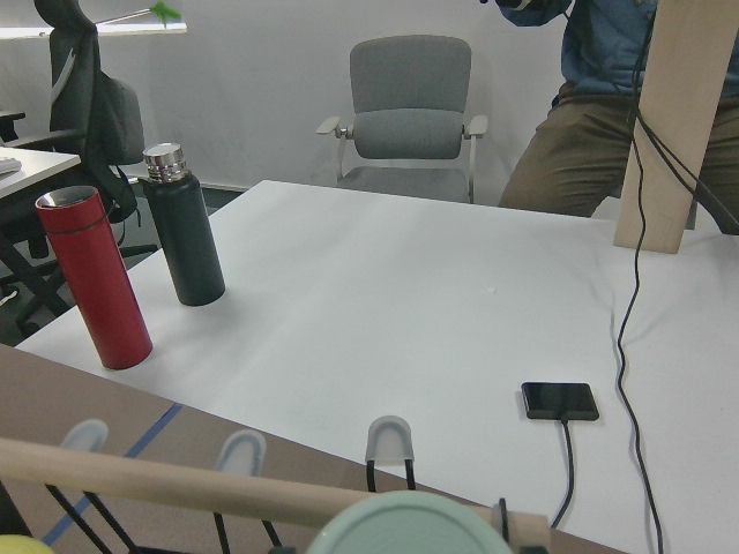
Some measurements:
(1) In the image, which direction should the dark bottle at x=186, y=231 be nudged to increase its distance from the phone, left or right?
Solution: left
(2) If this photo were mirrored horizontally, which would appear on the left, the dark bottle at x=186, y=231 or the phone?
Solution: the phone
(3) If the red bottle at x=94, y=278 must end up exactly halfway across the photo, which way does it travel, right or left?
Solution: right
